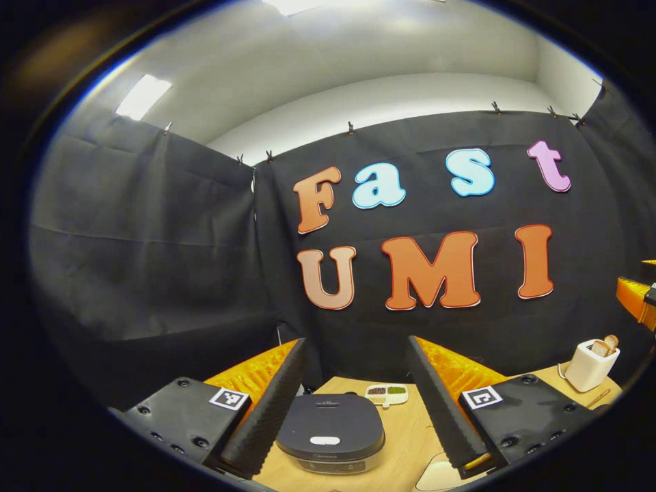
<question>is the small divided dish at (387, 394) further away than 100 cm from cam
Reply YES or NO.</question>
<answer>NO</answer>
<question>Report the depth value at pixel (493, 128).</question>
<answer>Its depth is about 62.5 cm.</answer>
<question>Say the depth of pixel (464, 386).</question>
<answer>Looks like 6.9 cm.</answer>
<question>Would pixel (294, 169) be farther from the viewpoint than pixel (459, 301)? Reply YES or NO.</question>
<answer>YES</answer>
<question>How far does pixel (459, 301) sit from the small divided dish at (387, 394)?</question>
<answer>approx 47.4 cm</answer>
<question>Check whether the distance from the camera to pixel (447, 151) is below 200 cm. Reply YES or NO.</question>
<answer>YES</answer>
<question>How much more distant from the viewpoint is pixel (215, 221) than pixel (389, 364)?</question>
<answer>26.7 cm farther.</answer>
